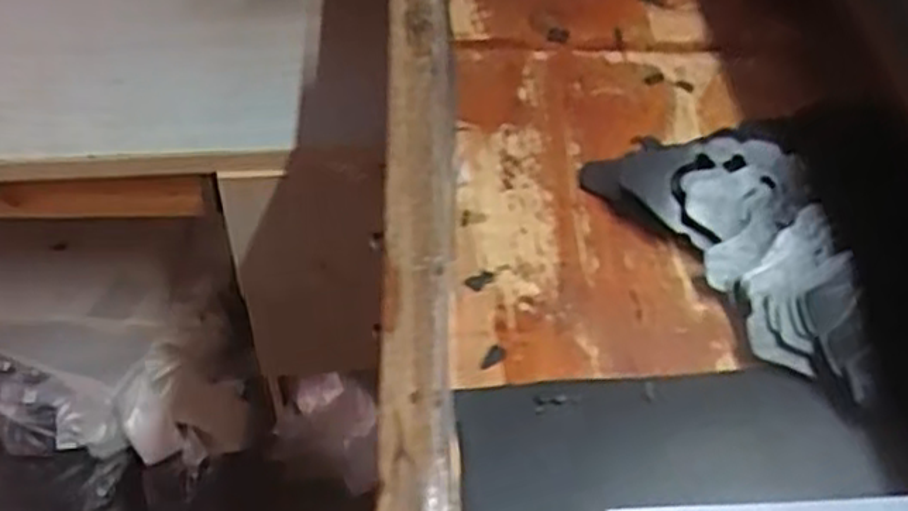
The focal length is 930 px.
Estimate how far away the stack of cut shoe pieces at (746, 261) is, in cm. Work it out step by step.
Opposite edges: (614, 158), (865, 402)
Real span ~ 19.7 cm
Span in the image = sqrt((865 - 614)**2 + (402 - 158)**2) = 350 px
Distance from the camera = focal length * real span / span in the image = 930 * 19.7 / 350 = 52.3 cm
